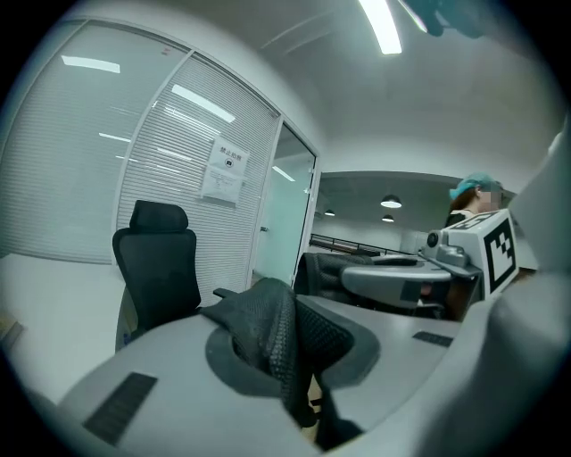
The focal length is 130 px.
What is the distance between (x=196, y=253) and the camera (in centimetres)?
88.5

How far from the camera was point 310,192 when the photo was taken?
1949 mm

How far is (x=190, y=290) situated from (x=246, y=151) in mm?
1165

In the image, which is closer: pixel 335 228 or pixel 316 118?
pixel 316 118

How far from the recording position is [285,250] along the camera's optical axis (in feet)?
5.872

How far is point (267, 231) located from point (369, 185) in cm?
338.5

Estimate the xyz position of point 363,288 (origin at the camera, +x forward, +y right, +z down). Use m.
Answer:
(0.102, 0.068, 0.052)

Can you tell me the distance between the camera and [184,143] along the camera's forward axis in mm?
685

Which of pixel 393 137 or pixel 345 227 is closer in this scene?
pixel 393 137

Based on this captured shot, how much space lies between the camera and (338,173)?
1867 mm

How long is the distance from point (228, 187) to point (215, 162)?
0.214 metres

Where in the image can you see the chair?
[158,269]

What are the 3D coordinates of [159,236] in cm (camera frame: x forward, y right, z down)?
(59.8, -71.1, 4.1)

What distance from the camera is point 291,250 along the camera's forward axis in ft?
6.209

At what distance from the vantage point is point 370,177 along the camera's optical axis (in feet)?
5.399

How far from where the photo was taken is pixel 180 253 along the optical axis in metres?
0.715

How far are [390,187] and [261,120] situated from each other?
357.7 centimetres

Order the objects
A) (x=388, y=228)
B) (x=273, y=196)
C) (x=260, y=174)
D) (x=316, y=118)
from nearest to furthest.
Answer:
(x=260, y=174) < (x=273, y=196) < (x=316, y=118) < (x=388, y=228)
